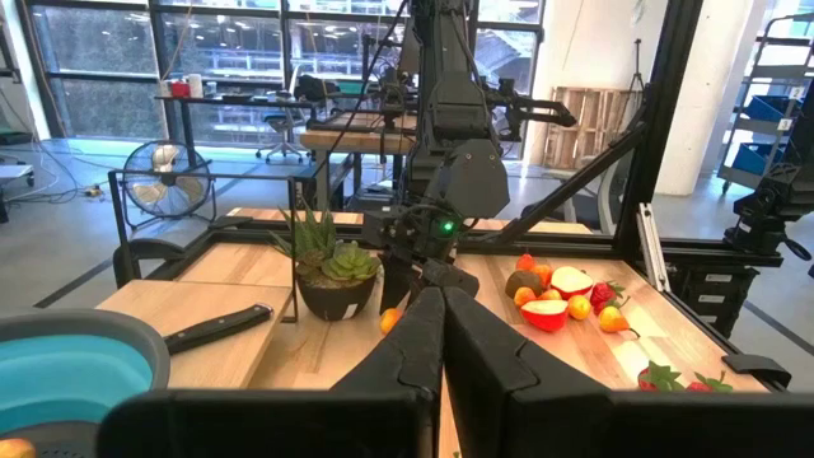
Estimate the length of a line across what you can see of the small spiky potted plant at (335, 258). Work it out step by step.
Physical size ≈ 13.4 cm
Edge pixels: (325, 214), (349, 317)
Size in pixels = √((349 − 325)² + (317 − 214)²) = 106 px
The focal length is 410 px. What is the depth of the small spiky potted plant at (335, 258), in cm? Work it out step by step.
Depth = focal length × physical size / size in pixels = 410 × 13.4 / 106 = 51.8 cm
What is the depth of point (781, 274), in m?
2.608
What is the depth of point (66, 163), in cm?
357.5
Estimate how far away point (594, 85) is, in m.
3.862
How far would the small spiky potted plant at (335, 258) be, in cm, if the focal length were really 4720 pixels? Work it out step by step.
Depth = focal length × physical size / size in pixels = 4720 × 13.4 / 106 = 596.7 cm
